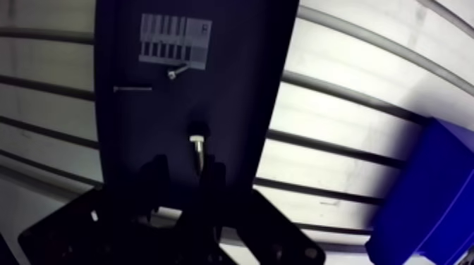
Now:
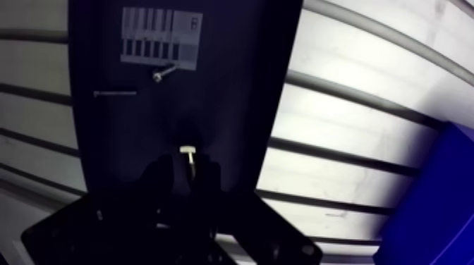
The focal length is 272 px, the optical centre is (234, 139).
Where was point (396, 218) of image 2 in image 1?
[386, 207]
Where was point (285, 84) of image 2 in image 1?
[281, 83]
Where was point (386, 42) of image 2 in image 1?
[371, 46]
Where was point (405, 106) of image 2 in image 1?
[391, 103]
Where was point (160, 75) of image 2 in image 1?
[174, 73]
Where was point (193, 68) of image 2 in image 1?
[203, 68]
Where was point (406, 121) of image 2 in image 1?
[392, 117]
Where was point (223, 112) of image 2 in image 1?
[228, 106]
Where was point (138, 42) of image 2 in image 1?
[155, 44]
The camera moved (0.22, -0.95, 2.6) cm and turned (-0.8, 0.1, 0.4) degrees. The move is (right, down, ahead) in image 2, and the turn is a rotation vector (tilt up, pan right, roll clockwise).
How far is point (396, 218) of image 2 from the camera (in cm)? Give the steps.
Match in image 1: (386, 207)
Lens distortion: too large to triangulate
Estimated depth ≈ 22.5 cm
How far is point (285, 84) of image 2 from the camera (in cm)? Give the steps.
Match in image 1: (281, 83)
Lens distortion: small
Without the rotation = (281, 83) rotated by (0.8, -0.1, -0.4) degrees = (280, 79)
Shift in x = 280 - 285 = -5 px, too small to triangulate
Estimated depth ≈ 17.2 cm
